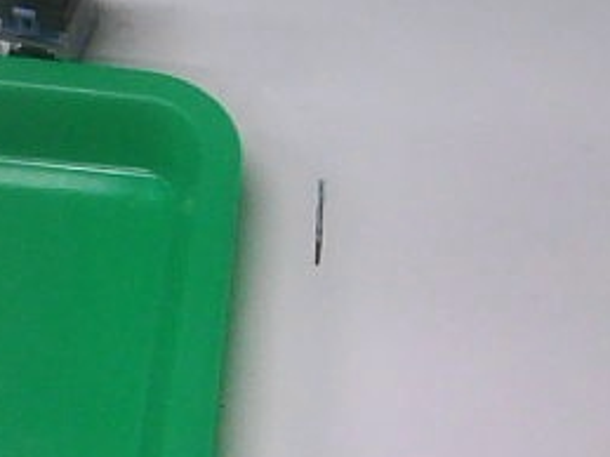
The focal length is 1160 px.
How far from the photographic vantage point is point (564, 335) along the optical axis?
1.307ft

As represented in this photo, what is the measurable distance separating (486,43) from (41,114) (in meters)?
0.183

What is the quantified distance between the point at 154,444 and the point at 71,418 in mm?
35

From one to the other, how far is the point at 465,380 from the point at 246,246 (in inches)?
3.53

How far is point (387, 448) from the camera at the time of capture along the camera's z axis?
1.206ft

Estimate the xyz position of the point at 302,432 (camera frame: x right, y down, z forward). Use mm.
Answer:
(-1, 65, 368)

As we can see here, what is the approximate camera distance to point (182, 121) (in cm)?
40.3

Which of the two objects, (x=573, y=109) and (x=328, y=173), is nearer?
(x=328, y=173)

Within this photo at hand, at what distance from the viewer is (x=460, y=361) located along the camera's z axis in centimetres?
38.9

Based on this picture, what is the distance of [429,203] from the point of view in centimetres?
42.7

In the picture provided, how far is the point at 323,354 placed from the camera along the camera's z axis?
386mm

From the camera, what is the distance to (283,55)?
46.4cm

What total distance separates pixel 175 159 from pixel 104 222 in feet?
0.110

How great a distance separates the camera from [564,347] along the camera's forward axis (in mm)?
396

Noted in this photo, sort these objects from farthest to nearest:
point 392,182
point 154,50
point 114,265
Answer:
point 154,50
point 392,182
point 114,265

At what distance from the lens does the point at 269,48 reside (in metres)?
0.465

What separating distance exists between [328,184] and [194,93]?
0.060 metres

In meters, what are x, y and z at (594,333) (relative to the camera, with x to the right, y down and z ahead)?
(0.100, 0.036, 0.400)

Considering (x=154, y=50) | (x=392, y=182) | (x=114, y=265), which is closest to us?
(x=114, y=265)

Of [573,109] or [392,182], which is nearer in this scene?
[392,182]

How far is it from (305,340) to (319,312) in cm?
1.3

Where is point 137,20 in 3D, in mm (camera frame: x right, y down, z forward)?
(-67, -83, 468)
